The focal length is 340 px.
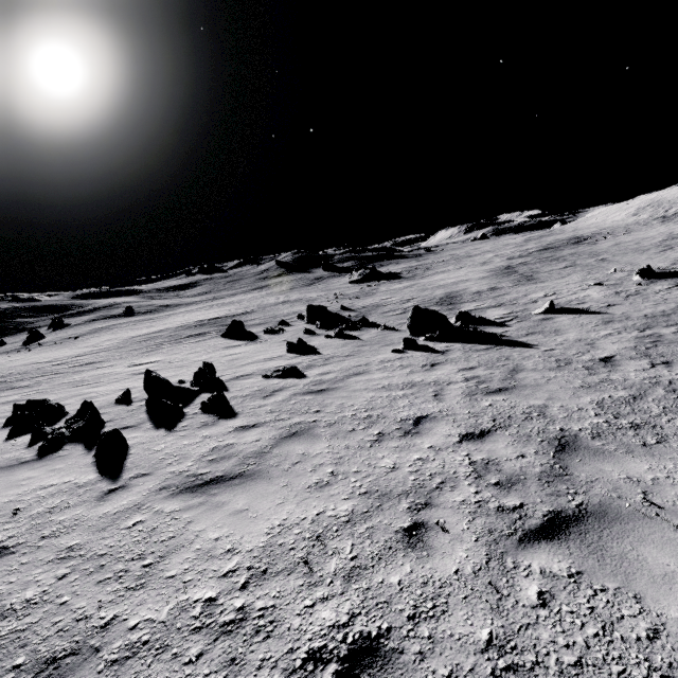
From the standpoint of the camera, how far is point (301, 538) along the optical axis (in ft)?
11.2

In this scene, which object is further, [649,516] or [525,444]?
[525,444]

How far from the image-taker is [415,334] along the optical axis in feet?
48.2

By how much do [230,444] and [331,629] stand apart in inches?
154

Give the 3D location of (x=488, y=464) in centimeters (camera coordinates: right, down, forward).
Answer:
(196, 164, 442)

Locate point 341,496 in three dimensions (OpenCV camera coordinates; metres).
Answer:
(0.03, 1.88, 4.05)

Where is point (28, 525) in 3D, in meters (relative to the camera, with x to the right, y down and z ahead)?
(-3.75, 2.26, 4.09)

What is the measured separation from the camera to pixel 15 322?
60219 mm

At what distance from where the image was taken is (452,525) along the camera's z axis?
3.39 meters

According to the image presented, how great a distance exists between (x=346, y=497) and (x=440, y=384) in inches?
184

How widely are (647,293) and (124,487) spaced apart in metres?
20.9

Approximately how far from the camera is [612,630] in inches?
89.7

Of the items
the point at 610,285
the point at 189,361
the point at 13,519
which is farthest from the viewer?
the point at 610,285

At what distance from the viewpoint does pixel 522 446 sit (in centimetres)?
479

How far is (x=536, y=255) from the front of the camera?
4325cm

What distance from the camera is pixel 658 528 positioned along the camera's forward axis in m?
3.15

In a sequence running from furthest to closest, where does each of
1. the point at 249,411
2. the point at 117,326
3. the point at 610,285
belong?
the point at 117,326
the point at 610,285
the point at 249,411

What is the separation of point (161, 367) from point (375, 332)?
10326 mm

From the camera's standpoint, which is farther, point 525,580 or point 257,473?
point 257,473

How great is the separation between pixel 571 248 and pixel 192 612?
5366 cm

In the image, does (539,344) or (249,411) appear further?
(539,344)

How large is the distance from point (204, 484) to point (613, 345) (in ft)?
35.7

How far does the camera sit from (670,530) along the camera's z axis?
10.2 feet
